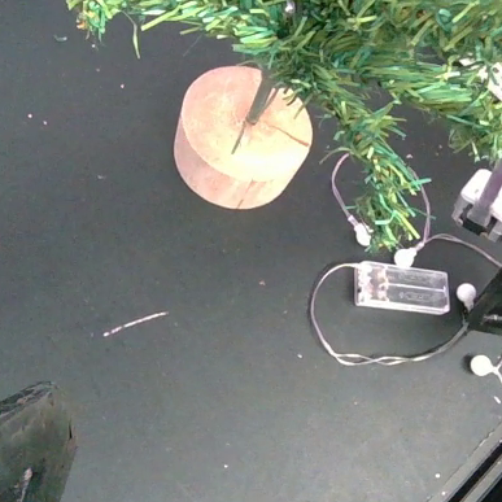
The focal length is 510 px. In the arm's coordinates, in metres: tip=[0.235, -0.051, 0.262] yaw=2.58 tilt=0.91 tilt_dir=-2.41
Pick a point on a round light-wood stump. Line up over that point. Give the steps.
Round light-wood stump: pixel (243, 180)
Where the gripper would land: (178, 444)
Error right in the image ≈ 0.020 m
Error up in the image ≈ 0.166 m
Image right, in the arm's axes = (cos(yaw), sin(yaw)) = (cos(2.58), sin(2.58)) = (-0.846, 0.533)
Image up, in the arm's axes = (-sin(yaw), cos(yaw)) = (-0.533, -0.846)
Move = error right × image right + error up × image up = 0.020 × (-0.846, 0.533) + 0.166 × (-0.533, -0.846) = (-0.105, -0.130) m
New position = tip + move = (0.235, -0.051) + (-0.105, -0.130) = (0.130, -0.181) m
Length of the move = √((-0.105)² + (-0.130)²) = 0.167 m
Lined up already (within 0.02 m)? 0.167 ≥ 0.02, so no
